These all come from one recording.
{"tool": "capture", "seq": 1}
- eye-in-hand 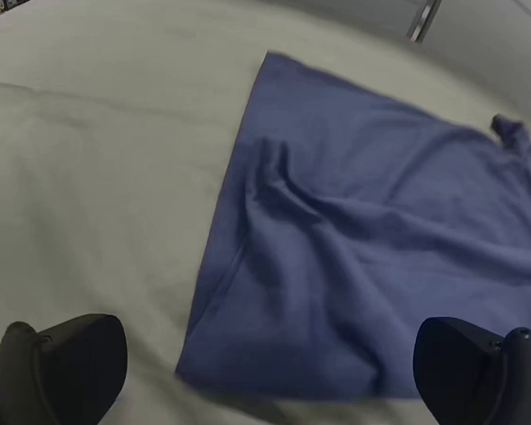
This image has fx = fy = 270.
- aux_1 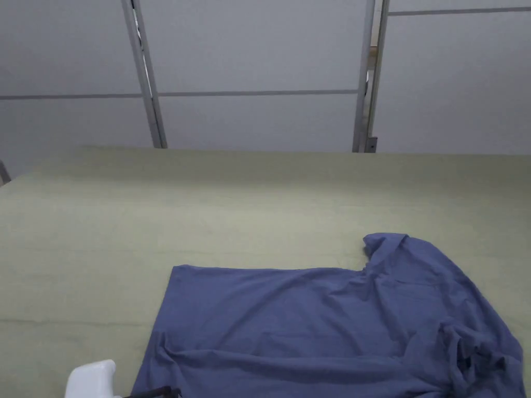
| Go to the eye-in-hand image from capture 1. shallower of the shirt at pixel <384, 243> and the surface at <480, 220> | the shirt at pixel <384, 243> |
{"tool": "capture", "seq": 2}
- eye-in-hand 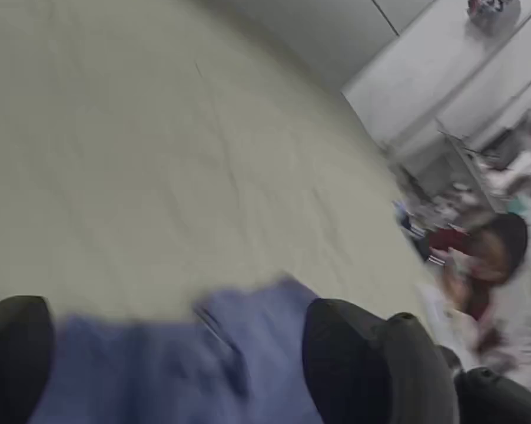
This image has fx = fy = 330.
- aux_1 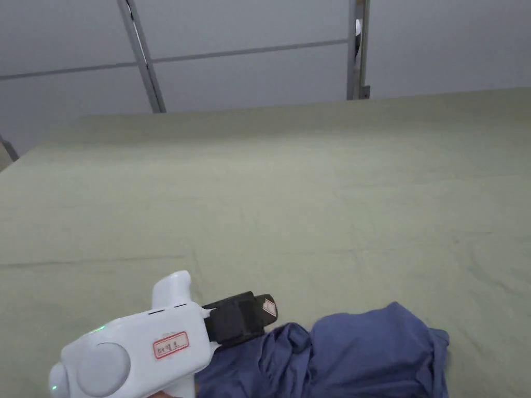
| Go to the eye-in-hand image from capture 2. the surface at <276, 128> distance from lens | 57.0 cm |
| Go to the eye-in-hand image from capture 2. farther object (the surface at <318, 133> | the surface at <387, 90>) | the surface at <387, 90> |
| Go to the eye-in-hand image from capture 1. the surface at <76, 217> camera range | 14.4 cm |
